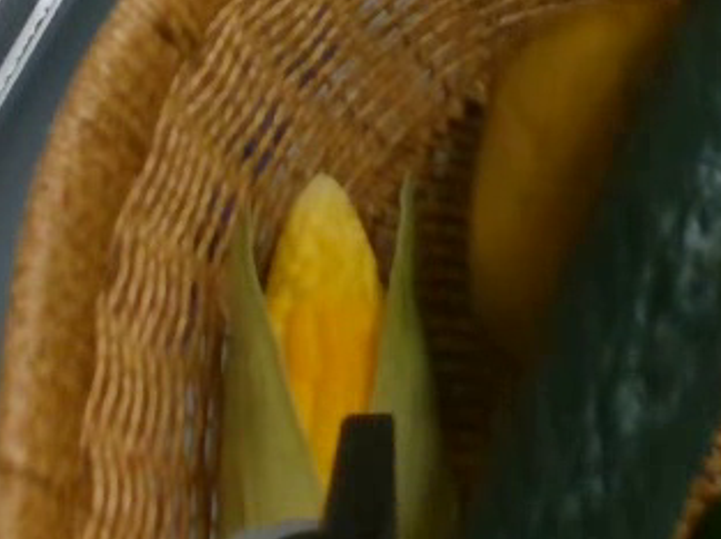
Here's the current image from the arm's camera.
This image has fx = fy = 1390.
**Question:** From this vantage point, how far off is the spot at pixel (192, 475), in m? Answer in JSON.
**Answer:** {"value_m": 0.299}

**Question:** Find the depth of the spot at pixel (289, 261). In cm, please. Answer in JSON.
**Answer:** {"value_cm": 30.0}

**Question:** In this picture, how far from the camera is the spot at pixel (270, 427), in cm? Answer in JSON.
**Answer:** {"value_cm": 27.5}

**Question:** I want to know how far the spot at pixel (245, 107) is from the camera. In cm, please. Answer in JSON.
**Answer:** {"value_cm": 31.5}

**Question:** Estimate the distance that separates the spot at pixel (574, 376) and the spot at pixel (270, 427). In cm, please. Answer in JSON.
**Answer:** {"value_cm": 7.1}

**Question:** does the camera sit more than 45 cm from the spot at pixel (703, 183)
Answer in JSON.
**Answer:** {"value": false}

